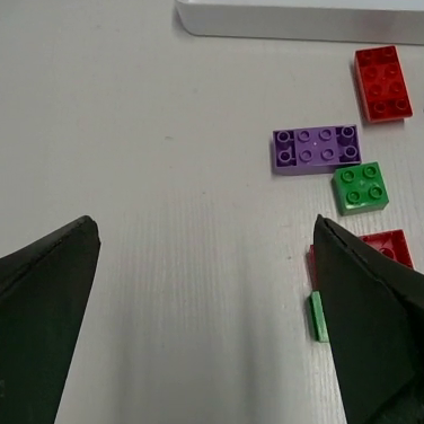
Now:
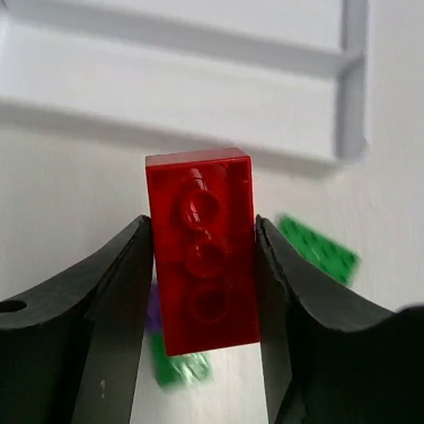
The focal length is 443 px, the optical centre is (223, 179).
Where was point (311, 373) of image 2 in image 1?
on the gripper
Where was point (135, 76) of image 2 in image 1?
out of view
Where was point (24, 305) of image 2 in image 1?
on the gripper
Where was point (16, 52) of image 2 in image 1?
out of view
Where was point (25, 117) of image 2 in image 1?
[221, 23]
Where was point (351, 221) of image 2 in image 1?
out of view
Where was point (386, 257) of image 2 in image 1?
out of view
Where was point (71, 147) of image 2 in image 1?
[255, 46]
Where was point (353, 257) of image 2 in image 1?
out of view
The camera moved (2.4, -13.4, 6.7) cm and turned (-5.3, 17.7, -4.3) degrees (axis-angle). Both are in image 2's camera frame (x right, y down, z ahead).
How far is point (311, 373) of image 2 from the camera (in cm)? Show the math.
In image 1: it moves with the camera, so can't triangulate
Depth ≈ 6.1 cm
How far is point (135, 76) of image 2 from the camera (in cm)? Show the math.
In image 1: out of view, so can't triangulate
Depth ≈ 32.5 cm
